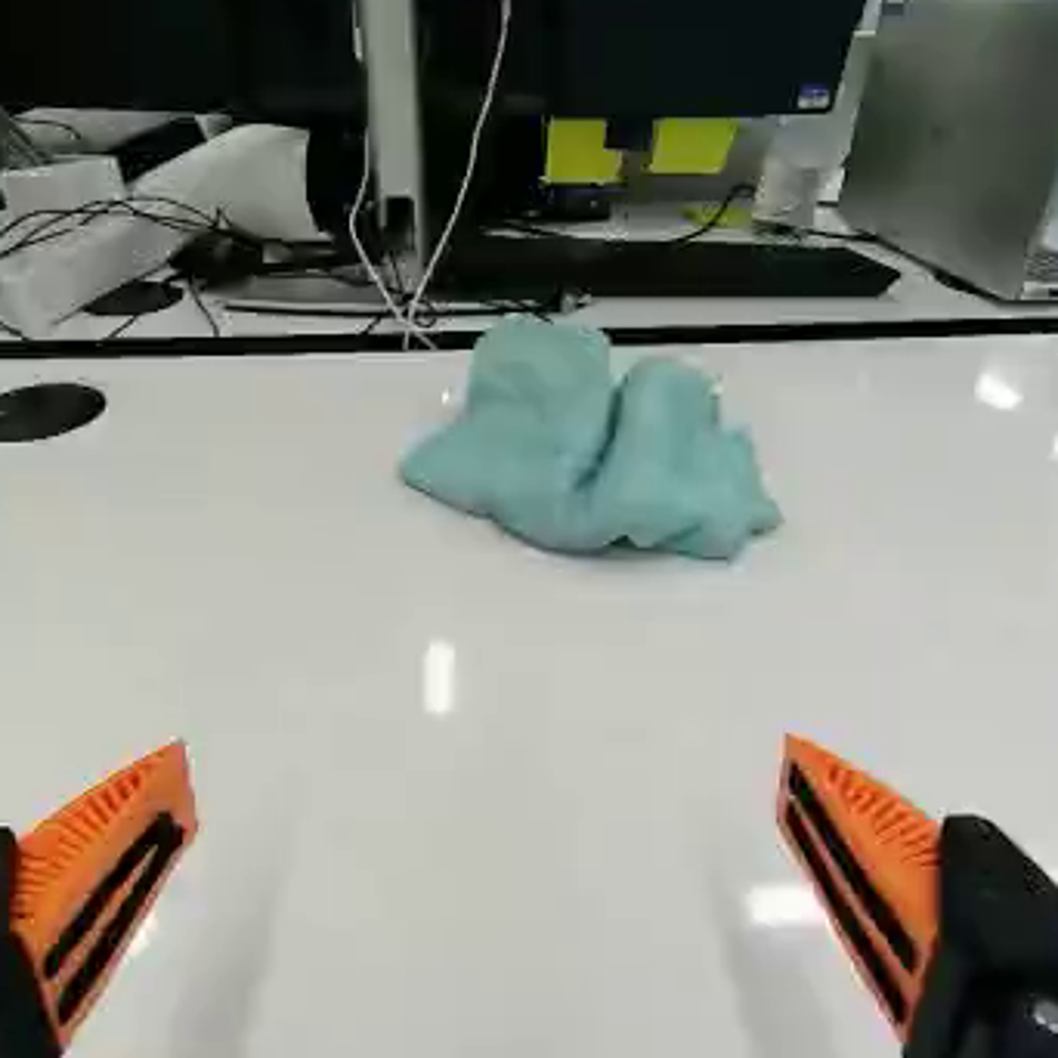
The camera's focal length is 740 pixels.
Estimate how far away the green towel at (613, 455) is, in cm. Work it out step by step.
True size: about 20.4 cm
Edges: (469, 398), (779, 522)
Size in the image = sqrt((779 - 469)^2 + (522 - 398)^2) = 334 px
Depth = focal length * true size / size in the image = 740 * 20.4 / 334 = 45.2 cm
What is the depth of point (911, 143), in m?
0.76
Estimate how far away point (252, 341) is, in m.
0.62
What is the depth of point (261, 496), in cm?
43.3
